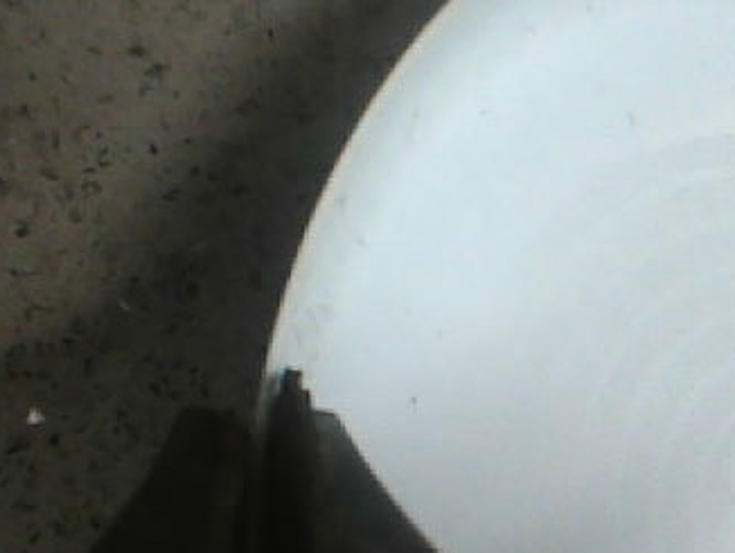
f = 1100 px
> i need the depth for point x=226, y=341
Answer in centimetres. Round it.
Depth: 17 cm.
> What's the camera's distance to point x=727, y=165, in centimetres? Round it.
Depth: 19 cm.
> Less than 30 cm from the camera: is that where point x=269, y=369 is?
Yes.
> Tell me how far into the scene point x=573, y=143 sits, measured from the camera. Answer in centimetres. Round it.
Somewhere near 18 cm.
